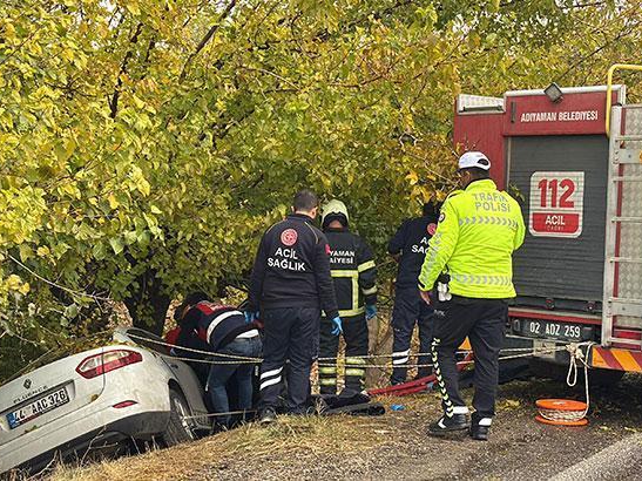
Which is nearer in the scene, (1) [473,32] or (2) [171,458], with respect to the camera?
(2) [171,458]

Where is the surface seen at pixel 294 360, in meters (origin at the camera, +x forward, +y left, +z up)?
(8.60, 0.20, -0.91)

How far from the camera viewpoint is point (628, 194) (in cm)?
857

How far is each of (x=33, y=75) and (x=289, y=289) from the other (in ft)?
8.18

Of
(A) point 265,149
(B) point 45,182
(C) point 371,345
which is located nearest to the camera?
(B) point 45,182

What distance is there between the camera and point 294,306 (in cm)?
845

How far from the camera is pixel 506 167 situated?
30.7 ft

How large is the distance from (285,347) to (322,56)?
2.69 metres

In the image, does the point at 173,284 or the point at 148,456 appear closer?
the point at 148,456

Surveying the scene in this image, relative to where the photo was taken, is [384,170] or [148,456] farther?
[384,170]

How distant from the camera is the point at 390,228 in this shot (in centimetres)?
1204

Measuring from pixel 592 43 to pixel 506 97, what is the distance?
475 centimetres

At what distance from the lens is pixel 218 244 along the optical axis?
9958 mm

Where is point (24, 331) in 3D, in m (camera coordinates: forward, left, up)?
(9.35, 2.47, -0.76)

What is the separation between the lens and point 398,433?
803 centimetres

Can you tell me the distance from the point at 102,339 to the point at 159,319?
8.74 feet

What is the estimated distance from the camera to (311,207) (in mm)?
8558

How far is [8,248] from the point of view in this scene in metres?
7.27

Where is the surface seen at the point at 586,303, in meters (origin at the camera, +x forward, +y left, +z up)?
(8.91, -2.06, -0.49)

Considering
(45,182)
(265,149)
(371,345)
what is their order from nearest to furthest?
1. (45,182)
2. (265,149)
3. (371,345)

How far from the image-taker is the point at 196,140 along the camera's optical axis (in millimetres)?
9422

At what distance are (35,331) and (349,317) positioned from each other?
8.80 ft

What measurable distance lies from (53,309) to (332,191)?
10.0 feet
